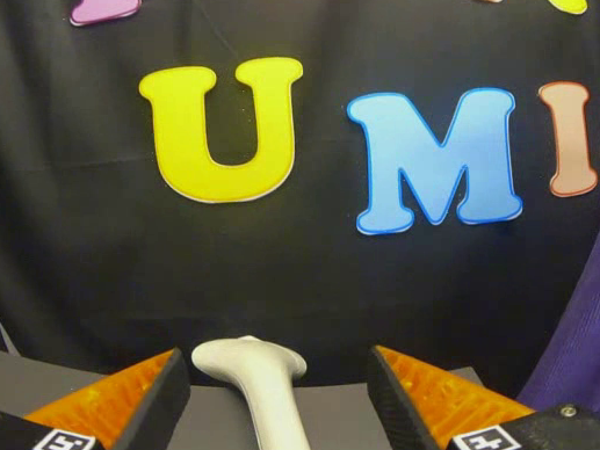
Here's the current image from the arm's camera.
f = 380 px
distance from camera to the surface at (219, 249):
28.0in.
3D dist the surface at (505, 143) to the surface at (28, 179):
38.4in.
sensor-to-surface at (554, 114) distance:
27.0in.
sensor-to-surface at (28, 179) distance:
24.0in.
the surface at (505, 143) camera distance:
27.4in.
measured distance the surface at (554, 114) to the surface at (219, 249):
31.5in.
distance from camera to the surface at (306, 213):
28.3in.
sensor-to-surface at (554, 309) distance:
31.4in.
